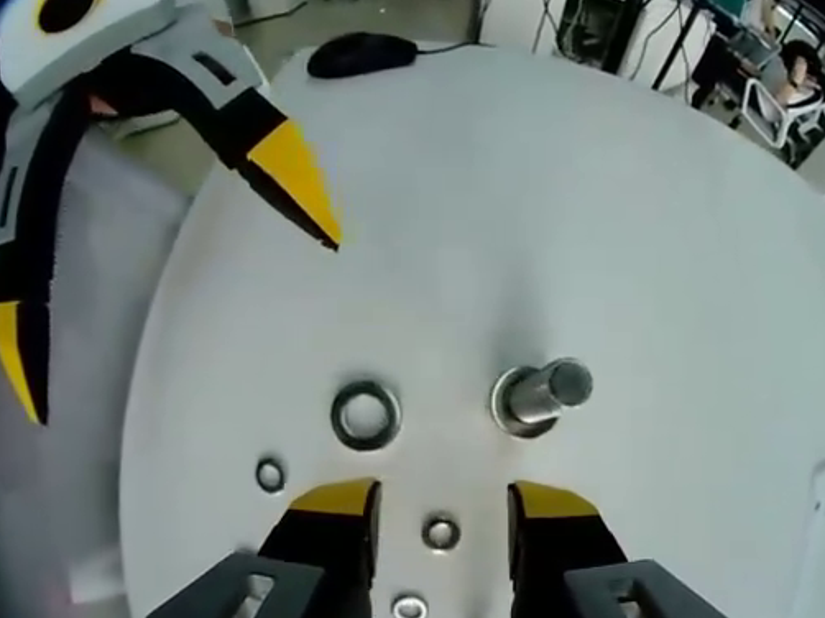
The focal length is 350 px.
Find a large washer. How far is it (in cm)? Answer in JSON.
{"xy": [365, 413], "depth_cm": 16.8}
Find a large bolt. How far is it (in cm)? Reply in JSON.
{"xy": [539, 390], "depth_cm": 12.0}
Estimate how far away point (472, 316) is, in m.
0.186
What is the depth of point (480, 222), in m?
0.206
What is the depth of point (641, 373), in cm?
17.5
